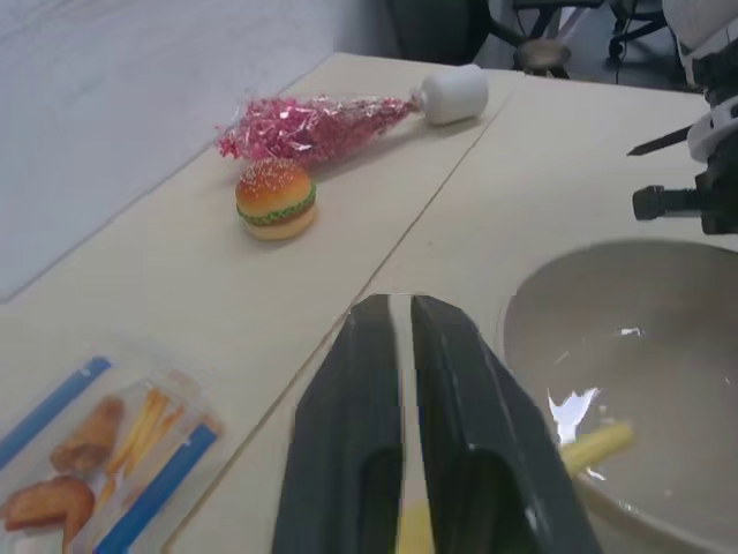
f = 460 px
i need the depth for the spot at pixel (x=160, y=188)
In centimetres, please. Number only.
62.0
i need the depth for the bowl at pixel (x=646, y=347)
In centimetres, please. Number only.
25.2
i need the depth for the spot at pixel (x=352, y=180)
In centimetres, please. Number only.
54.9
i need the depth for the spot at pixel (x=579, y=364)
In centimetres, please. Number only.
24.9
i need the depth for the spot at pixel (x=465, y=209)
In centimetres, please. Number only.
48.5
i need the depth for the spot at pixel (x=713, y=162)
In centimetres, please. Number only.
22.8
